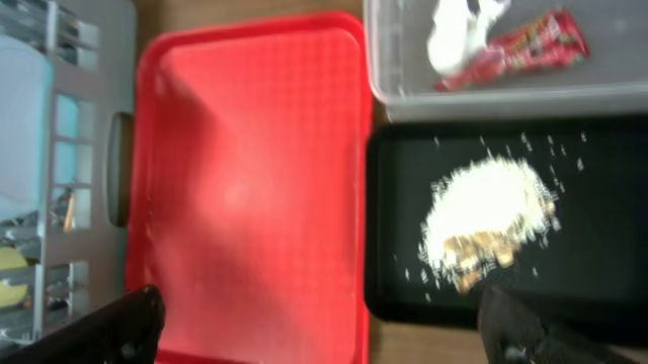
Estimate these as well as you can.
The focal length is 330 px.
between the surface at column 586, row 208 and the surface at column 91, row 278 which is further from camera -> the surface at column 91, row 278
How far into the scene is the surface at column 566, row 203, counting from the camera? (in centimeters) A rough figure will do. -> about 30cm
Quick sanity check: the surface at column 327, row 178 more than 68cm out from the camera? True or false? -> false
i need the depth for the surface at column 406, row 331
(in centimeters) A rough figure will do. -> about 33cm
